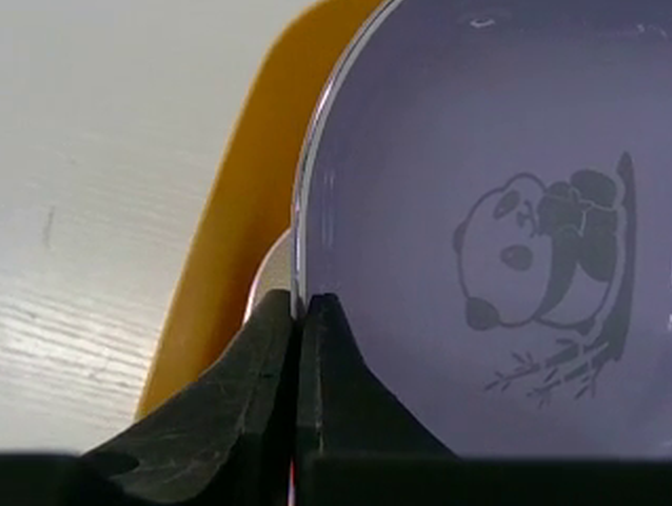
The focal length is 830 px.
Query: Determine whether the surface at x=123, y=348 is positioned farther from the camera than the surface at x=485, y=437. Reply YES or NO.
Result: YES.
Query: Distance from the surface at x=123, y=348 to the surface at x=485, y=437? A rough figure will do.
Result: About 243 mm.
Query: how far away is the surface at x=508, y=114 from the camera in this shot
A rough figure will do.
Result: About 166 mm.
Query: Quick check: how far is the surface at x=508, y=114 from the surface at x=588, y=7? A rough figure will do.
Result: About 26 mm.
